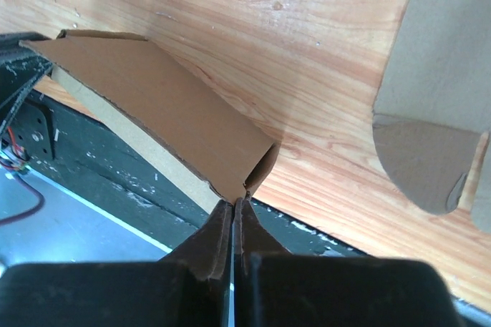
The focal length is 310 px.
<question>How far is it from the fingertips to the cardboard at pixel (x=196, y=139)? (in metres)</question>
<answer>0.039 meters.</answer>
